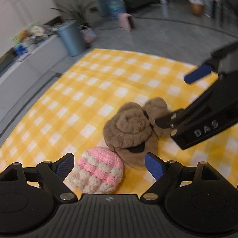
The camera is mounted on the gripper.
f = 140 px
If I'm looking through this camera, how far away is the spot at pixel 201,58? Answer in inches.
37.5 inches
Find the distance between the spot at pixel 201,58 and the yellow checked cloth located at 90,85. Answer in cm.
103.2 centimeters
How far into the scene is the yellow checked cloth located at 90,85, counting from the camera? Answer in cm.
37.7 centimeters
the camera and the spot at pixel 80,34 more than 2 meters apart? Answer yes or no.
no
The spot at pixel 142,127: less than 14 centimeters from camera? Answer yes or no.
no
